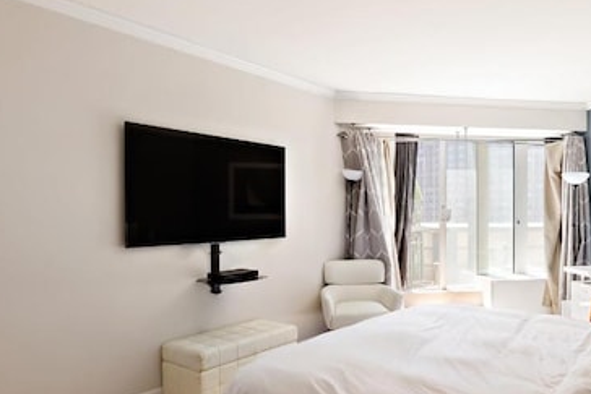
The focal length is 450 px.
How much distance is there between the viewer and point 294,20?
310 centimetres

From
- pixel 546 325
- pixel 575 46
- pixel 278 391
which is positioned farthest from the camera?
pixel 575 46

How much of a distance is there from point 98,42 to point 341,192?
8.66 feet

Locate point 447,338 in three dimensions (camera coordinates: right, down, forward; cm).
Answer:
(88, 81, 245)

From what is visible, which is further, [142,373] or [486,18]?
[142,373]

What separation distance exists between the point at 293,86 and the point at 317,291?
6.71 ft

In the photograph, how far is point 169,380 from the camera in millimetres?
3320

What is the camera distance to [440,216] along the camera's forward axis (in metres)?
5.20

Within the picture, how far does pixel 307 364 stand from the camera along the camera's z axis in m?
2.07

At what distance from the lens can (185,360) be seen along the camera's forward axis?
322 cm

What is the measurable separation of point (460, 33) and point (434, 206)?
254cm

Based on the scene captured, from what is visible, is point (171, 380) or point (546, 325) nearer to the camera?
point (546, 325)

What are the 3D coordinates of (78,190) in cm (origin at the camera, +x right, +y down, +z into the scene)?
(-132, -3, 311)

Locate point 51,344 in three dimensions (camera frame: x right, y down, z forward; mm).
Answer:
(-1428, 898, 2944)

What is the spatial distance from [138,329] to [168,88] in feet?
5.71

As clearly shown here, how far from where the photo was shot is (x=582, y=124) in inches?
189

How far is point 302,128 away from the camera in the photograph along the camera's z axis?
4564mm

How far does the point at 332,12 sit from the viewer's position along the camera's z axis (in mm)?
2926

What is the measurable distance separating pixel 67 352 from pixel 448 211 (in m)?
3.98

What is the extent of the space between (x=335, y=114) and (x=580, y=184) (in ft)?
9.36

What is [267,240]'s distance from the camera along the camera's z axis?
420 cm

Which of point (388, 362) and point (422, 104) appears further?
point (422, 104)

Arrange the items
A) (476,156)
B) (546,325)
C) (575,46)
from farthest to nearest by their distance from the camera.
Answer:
(476,156) → (575,46) → (546,325)
